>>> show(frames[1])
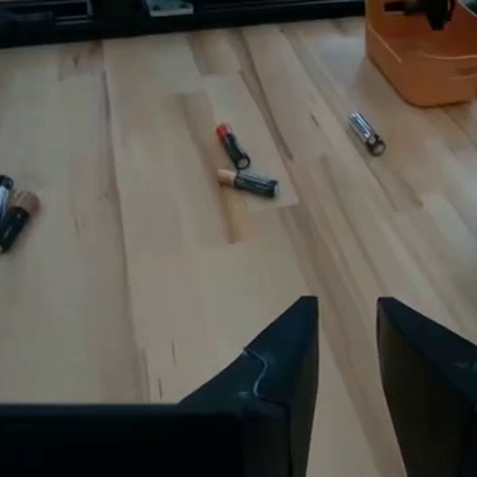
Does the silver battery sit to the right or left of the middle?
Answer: left
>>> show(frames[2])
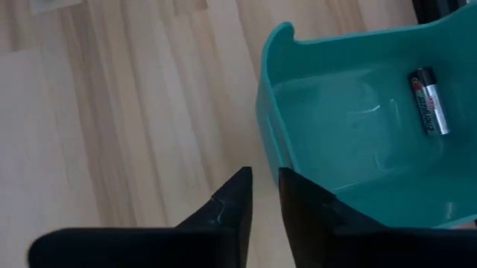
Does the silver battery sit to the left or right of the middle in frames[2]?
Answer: right
